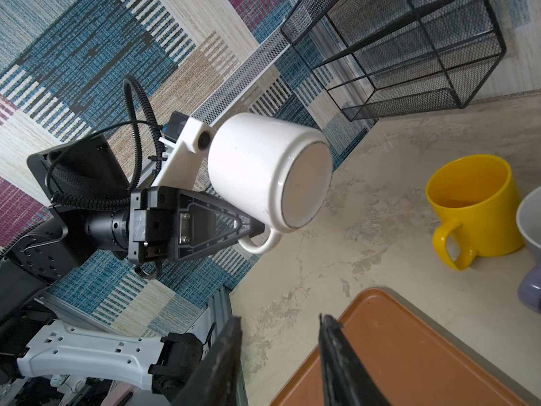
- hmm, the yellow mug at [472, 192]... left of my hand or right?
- right
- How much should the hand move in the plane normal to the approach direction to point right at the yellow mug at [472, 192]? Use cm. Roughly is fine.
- right 26cm and down 4cm
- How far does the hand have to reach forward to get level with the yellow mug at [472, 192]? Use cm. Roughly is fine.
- about 21cm
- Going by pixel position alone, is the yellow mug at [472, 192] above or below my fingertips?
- above
